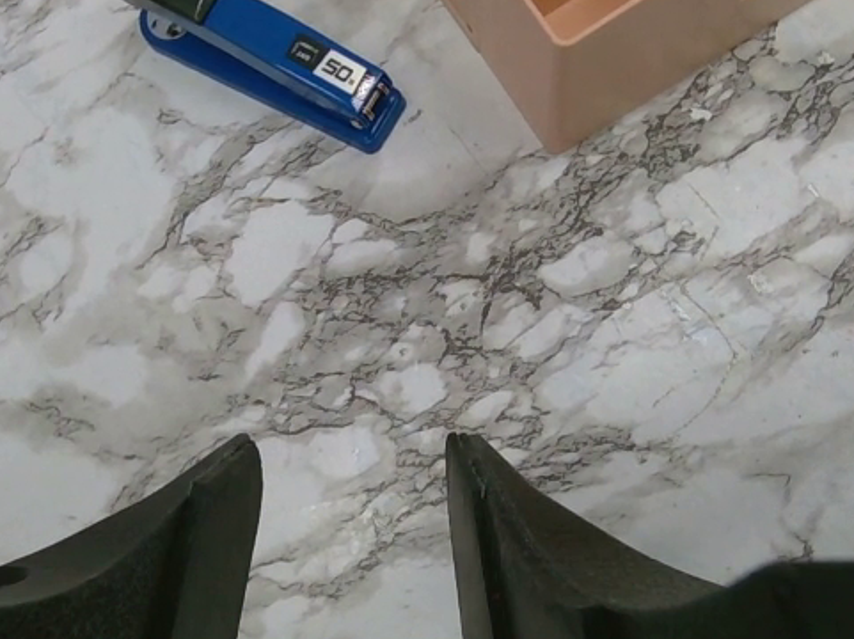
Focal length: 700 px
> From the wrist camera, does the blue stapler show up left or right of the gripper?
left
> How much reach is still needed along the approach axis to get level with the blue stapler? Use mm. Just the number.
228
